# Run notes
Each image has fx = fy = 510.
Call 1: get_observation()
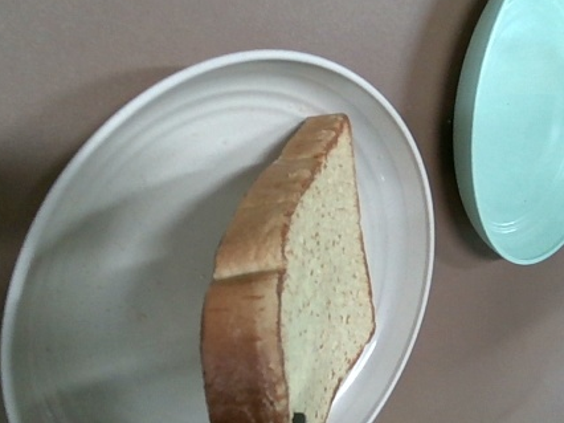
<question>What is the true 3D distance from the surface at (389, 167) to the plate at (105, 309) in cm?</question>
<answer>14.1 centimetres</answer>
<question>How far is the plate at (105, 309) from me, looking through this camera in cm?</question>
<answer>17.8 centimetres</answer>
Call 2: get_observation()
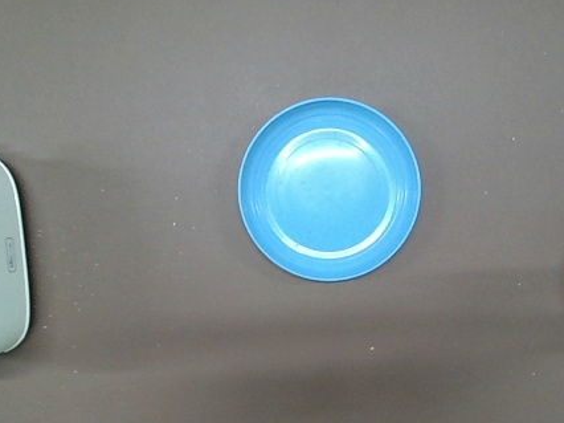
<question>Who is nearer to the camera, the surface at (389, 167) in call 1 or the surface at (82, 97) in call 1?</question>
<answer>The surface at (82, 97) in call 1</answer>
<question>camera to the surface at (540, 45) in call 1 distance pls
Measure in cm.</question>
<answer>32.0 centimetres</answer>
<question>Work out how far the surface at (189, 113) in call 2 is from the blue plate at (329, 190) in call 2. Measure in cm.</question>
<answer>17.8 centimetres</answer>
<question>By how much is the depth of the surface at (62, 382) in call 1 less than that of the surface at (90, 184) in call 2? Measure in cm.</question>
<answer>42.4 centimetres</answer>
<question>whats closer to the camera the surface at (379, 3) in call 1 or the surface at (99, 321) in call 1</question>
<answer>The surface at (99, 321) in call 1</answer>
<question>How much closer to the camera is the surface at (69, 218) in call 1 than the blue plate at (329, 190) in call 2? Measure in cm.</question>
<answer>41.5 centimetres</answer>
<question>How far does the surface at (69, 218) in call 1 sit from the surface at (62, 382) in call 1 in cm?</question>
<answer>5.7 centimetres</answer>
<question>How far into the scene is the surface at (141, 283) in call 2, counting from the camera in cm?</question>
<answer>59.5 centimetres</answer>
